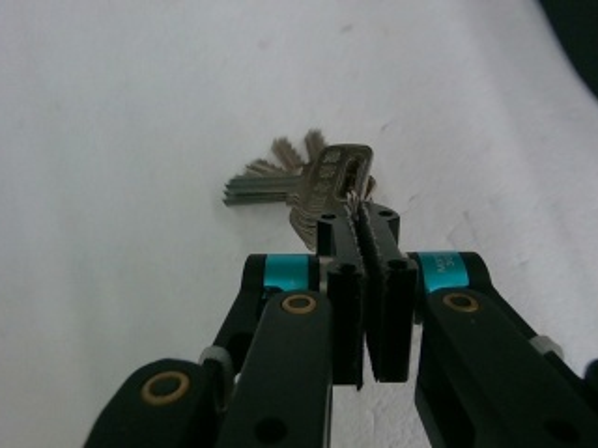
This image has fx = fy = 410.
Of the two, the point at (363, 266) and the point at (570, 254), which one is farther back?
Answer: point at (570, 254)
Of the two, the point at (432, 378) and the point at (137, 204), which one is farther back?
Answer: point at (137, 204)
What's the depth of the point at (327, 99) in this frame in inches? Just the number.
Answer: 6.1
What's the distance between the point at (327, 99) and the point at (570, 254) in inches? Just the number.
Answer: 4.2
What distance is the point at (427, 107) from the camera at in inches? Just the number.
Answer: 6.0
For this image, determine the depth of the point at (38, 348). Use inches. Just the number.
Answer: 5.5
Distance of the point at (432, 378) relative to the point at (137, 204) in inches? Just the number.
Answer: 4.6
